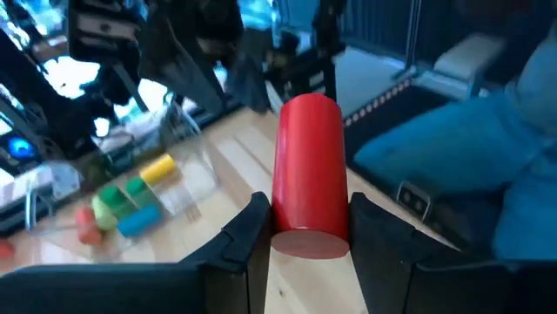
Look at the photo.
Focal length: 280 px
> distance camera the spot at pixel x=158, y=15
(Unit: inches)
7.2 inches
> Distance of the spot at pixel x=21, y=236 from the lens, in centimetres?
49.7 centimetres
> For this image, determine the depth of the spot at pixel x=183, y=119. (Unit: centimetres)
57.0 centimetres
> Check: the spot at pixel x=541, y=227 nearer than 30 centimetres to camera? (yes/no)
no
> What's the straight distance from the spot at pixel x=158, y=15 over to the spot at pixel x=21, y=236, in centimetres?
54.6 centimetres
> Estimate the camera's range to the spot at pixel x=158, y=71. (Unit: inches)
8.1 inches
